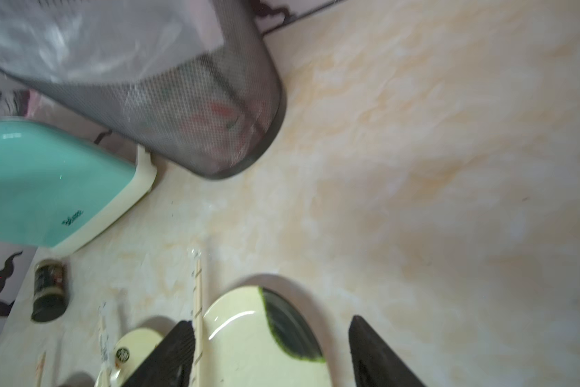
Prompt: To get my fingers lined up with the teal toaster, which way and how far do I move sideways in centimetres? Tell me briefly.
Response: Should be 32.1 cm left.

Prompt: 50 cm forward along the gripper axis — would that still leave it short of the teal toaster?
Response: No

